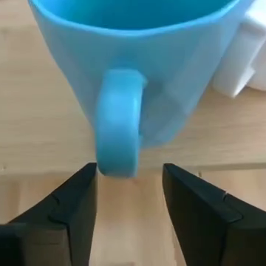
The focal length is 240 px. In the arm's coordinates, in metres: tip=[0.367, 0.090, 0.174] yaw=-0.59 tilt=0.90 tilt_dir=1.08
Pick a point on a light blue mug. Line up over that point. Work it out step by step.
Light blue mug: at (132, 54)
Going straight down, the gripper lands at: (136, 172)
Error right in the picture ≈ 0.001 m
Error up in the picture ≈ 0.018 m
Picture right, in the arm's axes = (cos(yaw), sin(yaw)) = (cos(-0.59), sin(-0.59)) = (0.831, -0.556)
Picture up, in the arm's axes = (-sin(yaw), cos(yaw)) = (0.556, 0.831)
Move = error right × picture right + error up × picture up = 0.001 × (0.831, -0.556) + 0.018 × (0.556, 0.831) = (0.011, 0.014) m
New position = tip + move = (0.367, 0.090) + (0.011, 0.014) = (0.378, 0.104) m
Length of the move = √(0.011² + 0.014²) = 0.018 m
Lined up already (within 0.02 m)? 0.018 < 0.02, so yes
